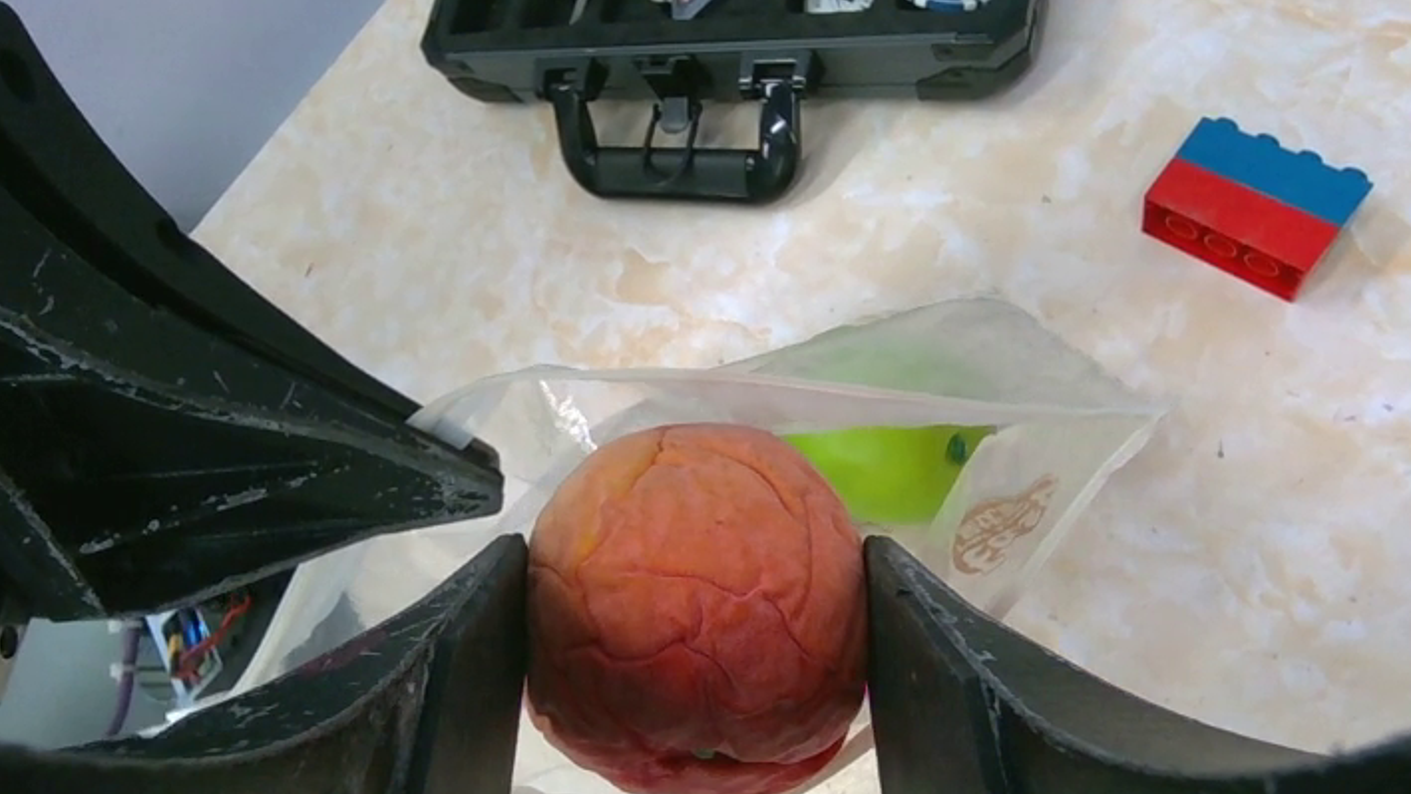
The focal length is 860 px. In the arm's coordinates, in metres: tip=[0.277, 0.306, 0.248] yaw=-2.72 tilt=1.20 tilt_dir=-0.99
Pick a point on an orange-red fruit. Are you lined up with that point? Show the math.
Orange-red fruit: at (697, 619)
Where the gripper would land if it went straight down: (701, 554)
Gap right in the image ≈ 0.010 m
Gap up in the image ≈ -0.013 m
Image right, in the arm's axes = (cos(yaw), sin(yaw)) = (cos(-2.72), sin(-2.72)) = (-0.912, -0.409)
Image up, in the arm's axes = (-sin(yaw), cos(yaw)) = (0.409, -0.912)
Move = gap right × image right + gap up × image up = 0.010 × (-0.912, -0.409) + (-0.013) × (0.409, -0.912) = (-0.014, 0.008) m
New position = tip + move = (0.277, 0.306) + (-0.014, 0.008) = (0.263, 0.314) m
Length of the move = √((-0.014)² + 0.008²) = 0.016 m
Lined up (within 0.02 m)? 0.016 < 0.02, so yes
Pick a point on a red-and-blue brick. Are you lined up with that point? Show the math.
Red-and-blue brick: at (1256, 199)
Where the gripper would land if it went straight down: (701, 554)
Gap right in the image ≈ 0.139 m
Gap up in the image ≈ 0.153 m
Image right, in the arm's axes = (cos(yaw), sin(yaw)) = (cos(-2.72), sin(-2.72)) = (-0.912, -0.409)
Image up, in the arm's axes = (-sin(yaw), cos(yaw)) = (0.409, -0.912)
Move = gap right × image right + gap up × image up = 0.139 × (-0.912, -0.409) + 0.153 × (0.409, -0.912) = (-0.064, -0.196) m
New position = tip + move = (0.277, 0.306) + (-0.064, -0.196) = (0.213, 0.110) m
Length of the move = √((-0.064)² + (-0.196)²) = 0.206 m
Lined up (within 0.02 m)? 0.206 ≥ 0.02, so no
